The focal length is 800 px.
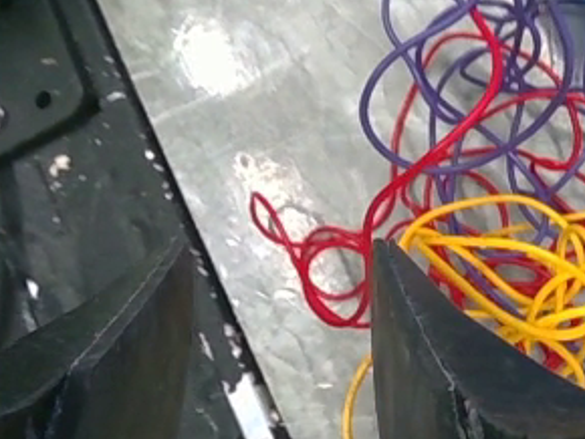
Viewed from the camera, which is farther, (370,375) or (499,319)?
(370,375)

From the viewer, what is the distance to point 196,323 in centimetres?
26.2

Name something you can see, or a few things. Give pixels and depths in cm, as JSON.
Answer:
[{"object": "black base rail", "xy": [31, 85], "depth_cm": 27.4}]

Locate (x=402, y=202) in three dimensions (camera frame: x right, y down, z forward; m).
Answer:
(0.034, -0.006, 0.248)

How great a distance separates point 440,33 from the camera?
0.25 m

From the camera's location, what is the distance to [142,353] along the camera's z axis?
10.8 centimetres

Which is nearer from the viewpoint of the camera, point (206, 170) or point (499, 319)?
point (499, 319)

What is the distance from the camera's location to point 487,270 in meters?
0.23

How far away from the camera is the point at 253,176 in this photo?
26.2 centimetres

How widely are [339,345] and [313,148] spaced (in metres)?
0.06

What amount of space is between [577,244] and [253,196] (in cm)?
10.2

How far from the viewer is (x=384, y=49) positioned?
0.25 metres

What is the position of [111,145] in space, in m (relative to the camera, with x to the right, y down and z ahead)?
(-0.062, -0.026, 0.273)

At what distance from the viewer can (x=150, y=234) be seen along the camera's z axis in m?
0.27

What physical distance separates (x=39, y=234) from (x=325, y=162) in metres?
0.10

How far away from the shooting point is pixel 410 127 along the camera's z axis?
9.86 inches

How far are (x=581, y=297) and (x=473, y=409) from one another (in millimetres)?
168

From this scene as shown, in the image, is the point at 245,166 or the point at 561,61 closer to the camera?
the point at 561,61
